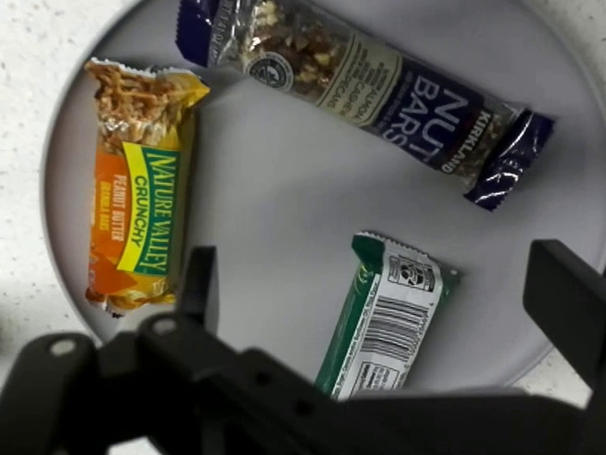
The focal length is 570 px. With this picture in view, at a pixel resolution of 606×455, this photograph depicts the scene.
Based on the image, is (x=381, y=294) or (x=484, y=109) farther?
(x=381, y=294)

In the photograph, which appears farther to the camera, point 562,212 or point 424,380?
point 424,380

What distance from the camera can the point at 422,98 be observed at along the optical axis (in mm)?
233

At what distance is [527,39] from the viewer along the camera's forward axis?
23.6cm

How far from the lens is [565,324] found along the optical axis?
0.145 metres

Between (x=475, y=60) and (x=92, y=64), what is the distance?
160 millimetres

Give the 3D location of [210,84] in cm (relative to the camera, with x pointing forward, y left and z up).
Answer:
(25.0, 4.1, 6.3)

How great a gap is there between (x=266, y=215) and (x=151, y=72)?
0.291 ft

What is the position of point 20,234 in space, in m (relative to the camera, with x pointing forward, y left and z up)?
(0.291, 0.148, -0.004)

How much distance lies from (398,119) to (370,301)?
90 millimetres

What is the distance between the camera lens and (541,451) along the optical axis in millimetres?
86

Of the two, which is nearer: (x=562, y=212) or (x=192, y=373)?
(x=192, y=373)

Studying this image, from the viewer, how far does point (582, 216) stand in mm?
273

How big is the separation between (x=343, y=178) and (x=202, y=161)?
0.221ft

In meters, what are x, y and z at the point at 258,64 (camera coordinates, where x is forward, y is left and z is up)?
(0.224, 0.018, 0.065)

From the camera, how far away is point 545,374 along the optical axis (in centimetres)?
33.3

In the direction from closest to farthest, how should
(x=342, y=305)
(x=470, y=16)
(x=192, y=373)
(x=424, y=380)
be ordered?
(x=192, y=373)
(x=470, y=16)
(x=342, y=305)
(x=424, y=380)

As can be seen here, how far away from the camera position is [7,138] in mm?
265

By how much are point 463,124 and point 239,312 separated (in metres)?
0.151

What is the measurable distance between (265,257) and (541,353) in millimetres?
148

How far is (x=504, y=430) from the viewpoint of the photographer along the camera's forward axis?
9.0 cm

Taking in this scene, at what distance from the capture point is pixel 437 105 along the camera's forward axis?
235 millimetres

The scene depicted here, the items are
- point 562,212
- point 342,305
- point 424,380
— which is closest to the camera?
point 562,212
